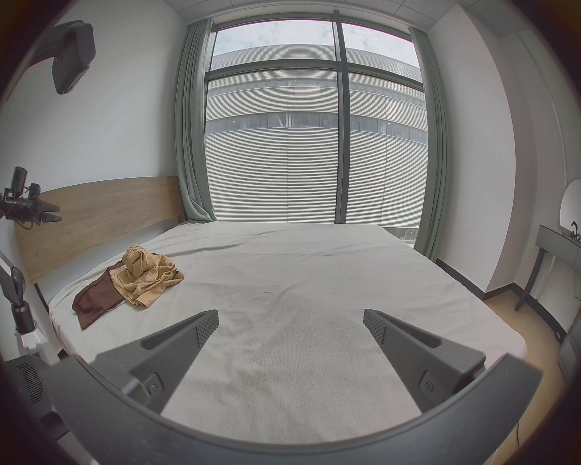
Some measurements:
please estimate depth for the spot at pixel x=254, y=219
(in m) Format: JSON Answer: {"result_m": 1.58}
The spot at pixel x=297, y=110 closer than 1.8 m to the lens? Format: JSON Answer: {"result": true}
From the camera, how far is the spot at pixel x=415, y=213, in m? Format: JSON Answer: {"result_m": 1.41}
